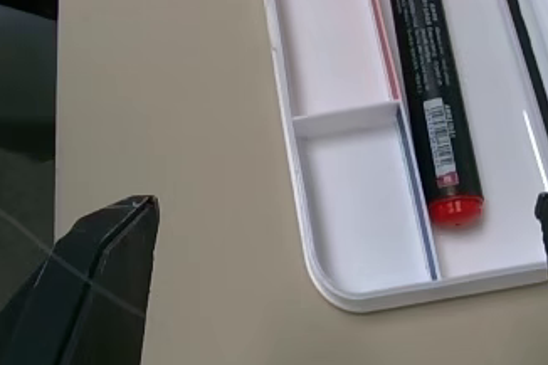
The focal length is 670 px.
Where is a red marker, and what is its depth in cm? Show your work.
Position in the image: (431, 56)
Edge pixels: (400, 69), (452, 58)
Span in the image = sqrt((452 - 400)**2 + (69 - 58)**2) = 53 px
True span ~ 1.8 cm
Depth = focal length * true span / span in the image = 670 * 1.8 / 53 = 22.8 cm
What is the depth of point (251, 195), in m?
0.23
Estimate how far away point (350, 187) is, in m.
0.22
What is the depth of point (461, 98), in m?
0.22
